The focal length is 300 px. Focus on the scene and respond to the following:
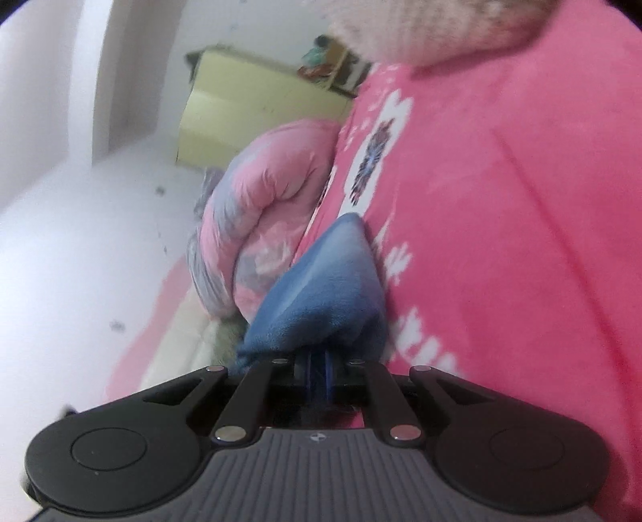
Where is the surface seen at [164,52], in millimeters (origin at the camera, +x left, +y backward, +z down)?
(1451, -1926, -2073)

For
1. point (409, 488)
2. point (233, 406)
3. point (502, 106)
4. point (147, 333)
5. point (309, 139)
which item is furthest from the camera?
point (147, 333)

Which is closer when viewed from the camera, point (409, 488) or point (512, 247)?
point (409, 488)

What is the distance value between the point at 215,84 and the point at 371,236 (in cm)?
230.7

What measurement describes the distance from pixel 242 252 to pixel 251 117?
1597 mm

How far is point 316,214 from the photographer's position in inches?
29.66

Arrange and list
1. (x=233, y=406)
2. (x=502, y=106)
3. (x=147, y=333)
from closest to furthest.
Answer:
(x=233, y=406), (x=502, y=106), (x=147, y=333)

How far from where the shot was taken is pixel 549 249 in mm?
71

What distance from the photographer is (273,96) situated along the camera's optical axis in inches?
75.63

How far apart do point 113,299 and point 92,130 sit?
1480mm

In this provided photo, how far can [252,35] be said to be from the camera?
6.028 ft

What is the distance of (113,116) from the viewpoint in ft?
6.863

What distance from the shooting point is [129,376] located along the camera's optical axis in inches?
45.13

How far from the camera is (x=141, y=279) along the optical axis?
1536 mm

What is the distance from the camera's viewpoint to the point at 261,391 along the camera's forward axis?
0.247 ft

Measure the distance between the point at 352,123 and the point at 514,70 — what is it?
780 millimetres

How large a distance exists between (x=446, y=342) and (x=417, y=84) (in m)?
0.349

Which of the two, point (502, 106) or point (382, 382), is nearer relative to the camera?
point (382, 382)

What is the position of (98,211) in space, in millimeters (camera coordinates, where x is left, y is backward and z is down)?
(1612, -1706, -458)

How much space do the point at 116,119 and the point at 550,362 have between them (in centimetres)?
340.0

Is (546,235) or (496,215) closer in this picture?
(546,235)

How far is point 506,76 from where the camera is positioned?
0.383 feet

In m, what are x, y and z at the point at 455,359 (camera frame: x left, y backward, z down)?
(-0.050, -0.099, 0.031)
